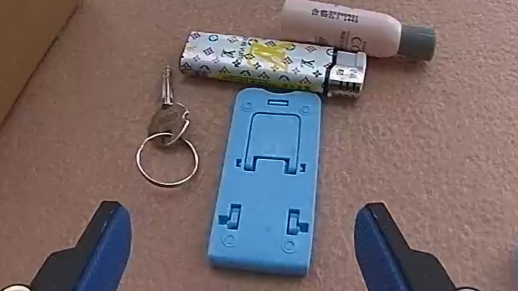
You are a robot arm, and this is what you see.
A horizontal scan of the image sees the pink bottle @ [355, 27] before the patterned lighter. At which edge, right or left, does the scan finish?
left
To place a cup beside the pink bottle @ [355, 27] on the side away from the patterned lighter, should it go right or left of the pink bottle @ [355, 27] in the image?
right
